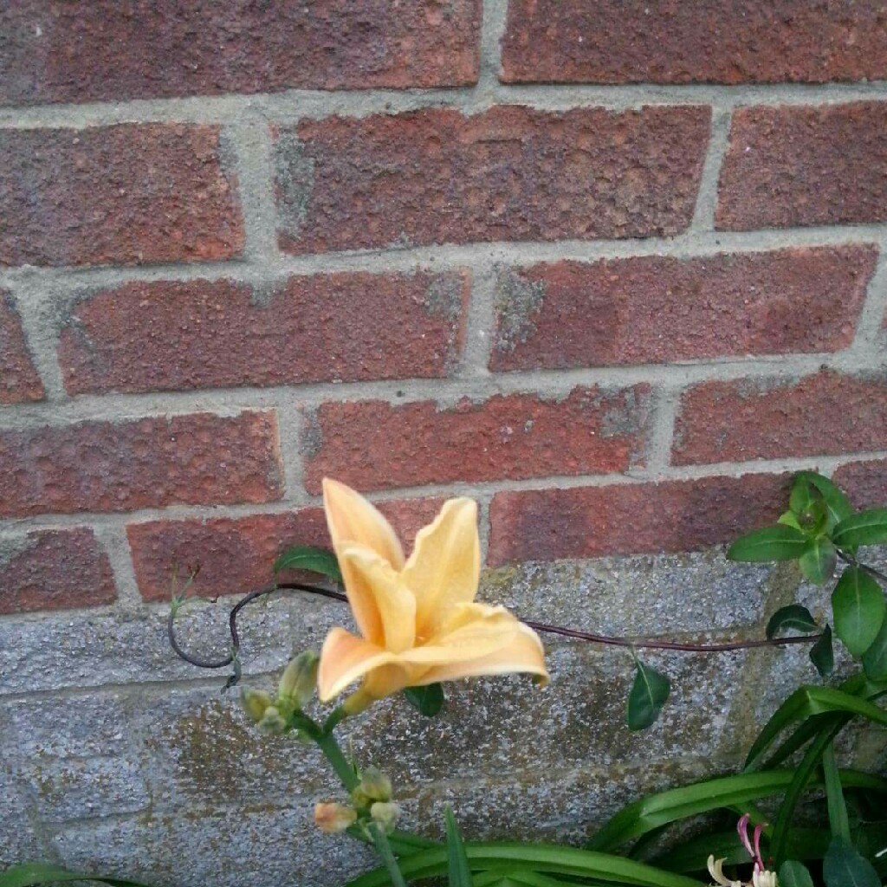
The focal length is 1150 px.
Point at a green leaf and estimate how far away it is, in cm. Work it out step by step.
Location: (769, 545)
Edge pixels: (727, 552), (808, 540)
Span in pixels = √((808 - 727)² + (552 - 540)²) = 82 px
Actual span ≈ 4.6 cm
Distance from the camera = focal length · actual span / span in pixels = 1150 · 4.6 / 82 = 64.5 cm
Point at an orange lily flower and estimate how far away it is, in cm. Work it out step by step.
Location: (415, 605)
Edge pixels: (323, 484), (543, 679)
Span in pixels = √((543 - 323)² + (679 - 484)²) = 294 px
Actual span ≈ 11.5 cm
Distance from the camera = focal length · actual span / span in pixels = 1150 · 11.5 / 294 = 45.0 cm
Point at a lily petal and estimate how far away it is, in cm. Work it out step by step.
Location: (365, 534)
Edge pixels: (344, 484), (378, 642)
Span in pixels = √((378 - 344)² + (642 - 484)²) = 162 px
Actual span ≈ 6.6 cm
Distance from the camera = focal length · actual span / span in pixels = 1150 · 6.6 / 162 = 46.9 cm
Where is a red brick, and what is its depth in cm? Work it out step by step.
Location: (488, 177)
Edge pixels: (280, 187), (702, 166)
Span in pixels = √((702 - 280)² + (187 - 166)²) = 423 px
Actual span ≈ 20.9 cm
Distance from the camera = focal length · actual span / span in pixels = 1150 · 20.9 / 423 = 56.8 cm
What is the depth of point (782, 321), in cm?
62.4
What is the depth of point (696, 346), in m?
0.624
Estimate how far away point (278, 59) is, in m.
0.530
